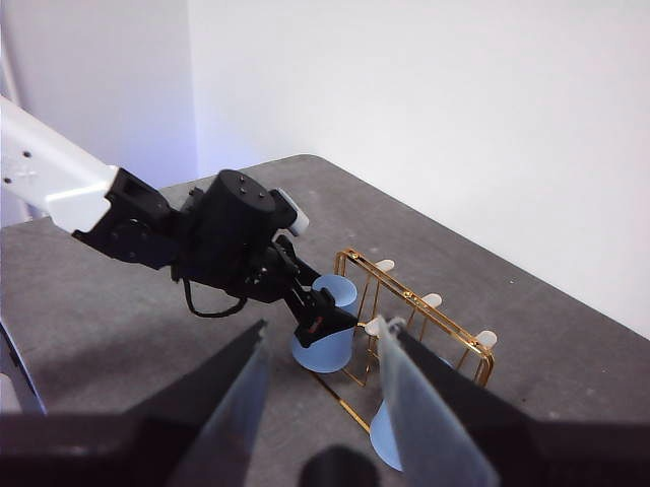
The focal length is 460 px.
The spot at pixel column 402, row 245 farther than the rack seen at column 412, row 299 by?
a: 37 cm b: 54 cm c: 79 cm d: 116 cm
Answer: a
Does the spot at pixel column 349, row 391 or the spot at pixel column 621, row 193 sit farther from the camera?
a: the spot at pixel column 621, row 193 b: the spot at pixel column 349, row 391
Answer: a
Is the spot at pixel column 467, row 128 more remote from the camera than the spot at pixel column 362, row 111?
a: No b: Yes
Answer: a
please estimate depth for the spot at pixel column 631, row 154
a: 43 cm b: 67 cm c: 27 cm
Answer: b
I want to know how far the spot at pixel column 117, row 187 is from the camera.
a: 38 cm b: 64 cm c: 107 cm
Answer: a
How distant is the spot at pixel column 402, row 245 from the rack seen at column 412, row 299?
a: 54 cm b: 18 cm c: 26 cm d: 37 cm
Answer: d
